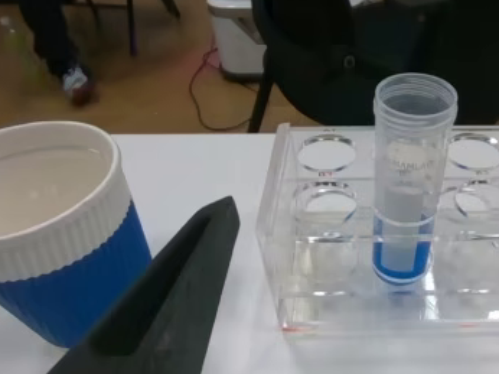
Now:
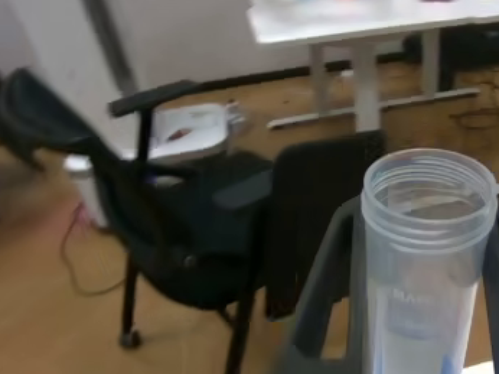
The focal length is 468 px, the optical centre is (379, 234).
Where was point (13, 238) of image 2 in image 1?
[149, 71]
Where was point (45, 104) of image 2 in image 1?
out of view
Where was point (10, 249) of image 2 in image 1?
[146, 79]
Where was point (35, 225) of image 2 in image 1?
[168, 63]
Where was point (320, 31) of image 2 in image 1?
out of view
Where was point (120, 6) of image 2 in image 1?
out of view
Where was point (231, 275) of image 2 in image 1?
hidden
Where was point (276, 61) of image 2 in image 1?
out of view
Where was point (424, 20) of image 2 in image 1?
out of view
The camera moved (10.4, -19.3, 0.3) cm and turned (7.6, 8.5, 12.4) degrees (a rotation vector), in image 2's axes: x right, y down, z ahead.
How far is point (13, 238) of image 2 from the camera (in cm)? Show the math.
Same point in image 1: (149, 71)
Lens distortion: too large to triangulate
Depth by eye: about 177.7 cm
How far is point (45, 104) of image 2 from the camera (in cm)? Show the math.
Same point in image 1: out of view, so can't triangulate
Depth by eye: about 80.3 cm
